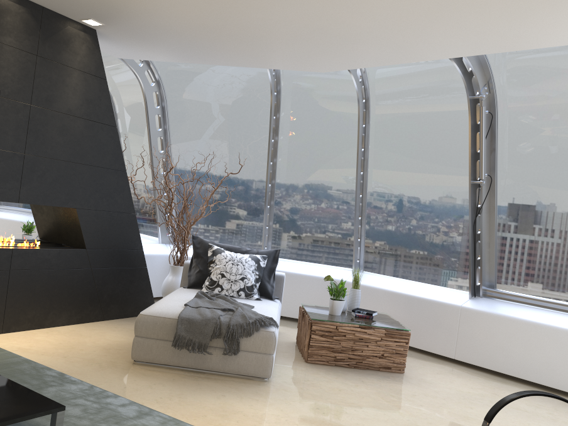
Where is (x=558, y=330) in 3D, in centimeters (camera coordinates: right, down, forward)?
(260, 111, 530)

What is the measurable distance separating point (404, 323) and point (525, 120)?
256 cm

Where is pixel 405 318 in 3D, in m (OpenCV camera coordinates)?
(1.40, 1.22, 6.41)

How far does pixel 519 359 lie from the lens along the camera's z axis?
5515 millimetres

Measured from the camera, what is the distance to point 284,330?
6.59 m

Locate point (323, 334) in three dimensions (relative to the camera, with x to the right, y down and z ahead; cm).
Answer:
(37, 114, 523)

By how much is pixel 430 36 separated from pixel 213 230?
14.4 ft

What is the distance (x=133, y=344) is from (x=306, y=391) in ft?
4.72

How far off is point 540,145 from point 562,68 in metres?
0.78

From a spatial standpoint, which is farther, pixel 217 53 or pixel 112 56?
pixel 112 56

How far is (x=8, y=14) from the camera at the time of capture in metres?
4.61

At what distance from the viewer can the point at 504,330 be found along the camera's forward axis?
5.64m

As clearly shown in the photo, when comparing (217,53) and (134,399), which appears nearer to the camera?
(134,399)

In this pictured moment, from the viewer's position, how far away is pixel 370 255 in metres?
7.37

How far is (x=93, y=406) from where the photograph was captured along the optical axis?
11.4ft

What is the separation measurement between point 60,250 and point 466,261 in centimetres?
438

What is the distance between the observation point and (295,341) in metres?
6.07

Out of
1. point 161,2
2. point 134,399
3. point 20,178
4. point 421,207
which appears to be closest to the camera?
point 134,399

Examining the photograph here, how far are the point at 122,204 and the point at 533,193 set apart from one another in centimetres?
428

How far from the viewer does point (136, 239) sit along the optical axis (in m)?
6.13

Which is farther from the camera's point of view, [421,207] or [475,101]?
[421,207]

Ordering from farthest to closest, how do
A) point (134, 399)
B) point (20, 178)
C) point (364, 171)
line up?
point (364, 171) → point (20, 178) → point (134, 399)

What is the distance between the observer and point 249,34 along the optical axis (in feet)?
16.3
